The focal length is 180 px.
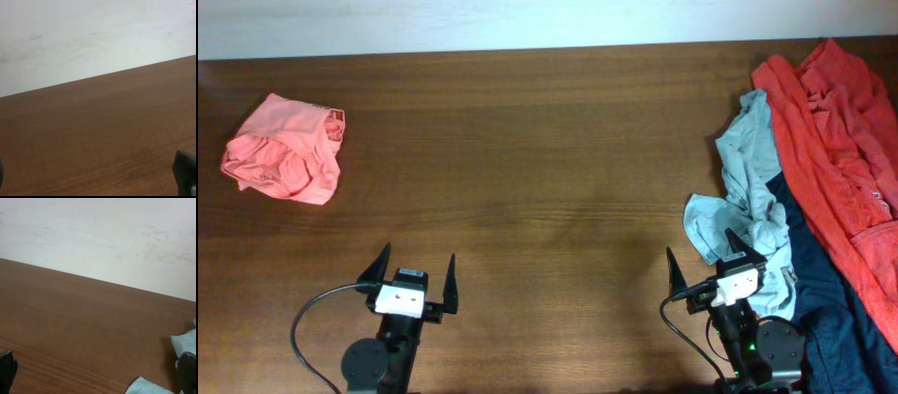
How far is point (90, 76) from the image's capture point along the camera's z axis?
63.3 cm

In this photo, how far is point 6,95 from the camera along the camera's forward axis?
1.955 feet

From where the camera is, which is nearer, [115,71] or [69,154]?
[69,154]

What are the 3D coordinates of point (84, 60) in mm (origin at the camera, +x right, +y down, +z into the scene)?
(-48, -128, 600)

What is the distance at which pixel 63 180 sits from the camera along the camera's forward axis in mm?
281

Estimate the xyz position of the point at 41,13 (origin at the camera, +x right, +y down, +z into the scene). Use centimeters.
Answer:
(-16.6, -24.5, 50.6)

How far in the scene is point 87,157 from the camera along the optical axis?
0.317 m

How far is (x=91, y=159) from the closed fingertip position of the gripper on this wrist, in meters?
0.229

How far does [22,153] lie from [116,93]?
28.8 cm

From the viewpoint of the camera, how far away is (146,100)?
1.487 ft

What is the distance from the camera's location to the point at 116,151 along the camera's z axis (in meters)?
0.321

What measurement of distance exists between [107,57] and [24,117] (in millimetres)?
336

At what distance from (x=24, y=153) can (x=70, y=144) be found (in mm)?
93

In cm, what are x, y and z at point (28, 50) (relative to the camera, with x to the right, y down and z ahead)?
(-21.9, -15.0, 54.5)

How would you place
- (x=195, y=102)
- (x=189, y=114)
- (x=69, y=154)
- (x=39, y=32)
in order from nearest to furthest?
(x=69, y=154) → (x=189, y=114) → (x=195, y=102) → (x=39, y=32)

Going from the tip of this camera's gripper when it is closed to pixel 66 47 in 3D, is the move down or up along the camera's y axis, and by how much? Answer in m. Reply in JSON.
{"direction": "up", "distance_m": 0.198}

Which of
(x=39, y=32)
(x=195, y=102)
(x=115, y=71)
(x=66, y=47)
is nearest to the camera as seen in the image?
(x=195, y=102)

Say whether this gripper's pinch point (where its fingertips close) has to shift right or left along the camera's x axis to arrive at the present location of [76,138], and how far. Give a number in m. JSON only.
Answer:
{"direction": "left", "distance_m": 0.039}

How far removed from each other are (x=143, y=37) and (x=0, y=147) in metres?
0.537

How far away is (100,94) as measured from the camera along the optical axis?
510 mm

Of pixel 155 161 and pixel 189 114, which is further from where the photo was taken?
pixel 189 114

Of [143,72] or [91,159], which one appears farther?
[143,72]

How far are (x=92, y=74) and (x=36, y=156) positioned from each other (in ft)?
1.213

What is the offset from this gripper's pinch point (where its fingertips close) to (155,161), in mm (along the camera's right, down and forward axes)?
(100, 70, 198)

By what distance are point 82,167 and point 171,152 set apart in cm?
15.3

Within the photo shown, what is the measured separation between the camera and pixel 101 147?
335 mm

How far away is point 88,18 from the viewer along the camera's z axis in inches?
21.35
